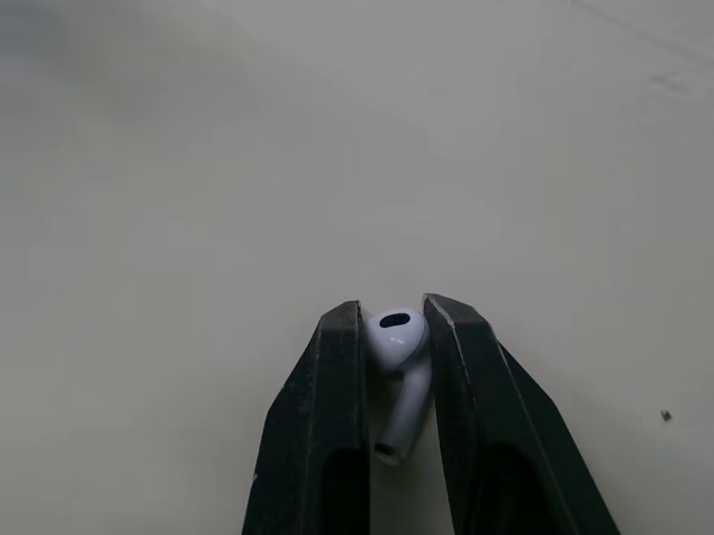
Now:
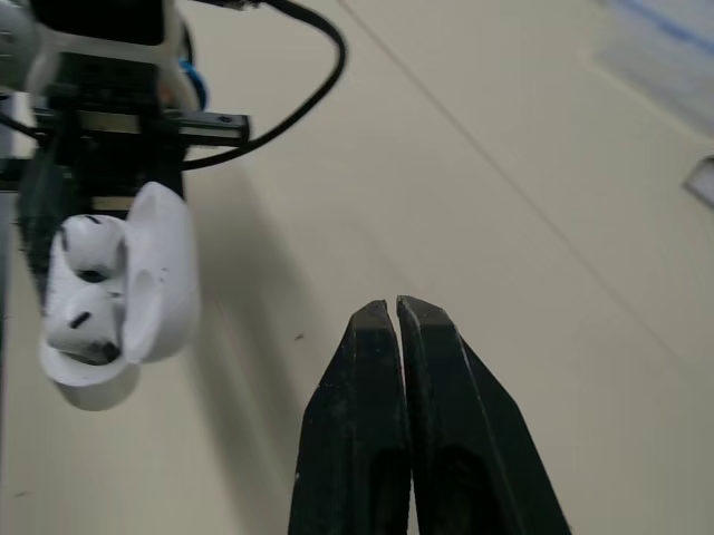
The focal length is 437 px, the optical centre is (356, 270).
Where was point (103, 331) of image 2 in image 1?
out of view
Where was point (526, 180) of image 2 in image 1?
out of view
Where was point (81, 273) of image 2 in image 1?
out of view
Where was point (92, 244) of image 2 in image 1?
out of view
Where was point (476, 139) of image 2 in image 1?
out of view
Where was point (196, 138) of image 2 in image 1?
out of view
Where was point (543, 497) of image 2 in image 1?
on the gripper
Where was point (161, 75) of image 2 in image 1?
out of view
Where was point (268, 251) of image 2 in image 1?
out of view
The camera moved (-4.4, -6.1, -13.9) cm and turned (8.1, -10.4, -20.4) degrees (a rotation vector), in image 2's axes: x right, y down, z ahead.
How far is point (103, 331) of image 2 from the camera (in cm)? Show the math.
In image 1: out of view, so can't triangulate
Depth ≈ 9.7 cm
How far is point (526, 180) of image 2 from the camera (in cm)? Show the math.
In image 1: out of view, so can't triangulate
Depth ≈ 38.1 cm
